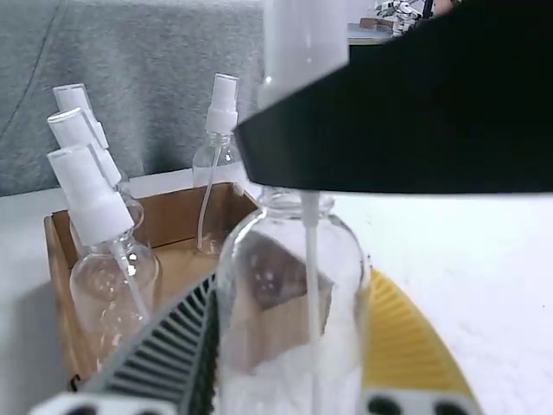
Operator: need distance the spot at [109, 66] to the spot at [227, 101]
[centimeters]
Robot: around 19.0 centimeters
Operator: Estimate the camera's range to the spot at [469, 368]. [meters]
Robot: around 0.279 meters
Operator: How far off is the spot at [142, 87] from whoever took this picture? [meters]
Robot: around 0.455 meters
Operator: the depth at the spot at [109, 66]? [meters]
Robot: around 0.427 meters
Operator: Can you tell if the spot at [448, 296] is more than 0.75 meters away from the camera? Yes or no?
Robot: no
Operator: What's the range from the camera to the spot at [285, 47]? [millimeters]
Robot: around 81 millimeters
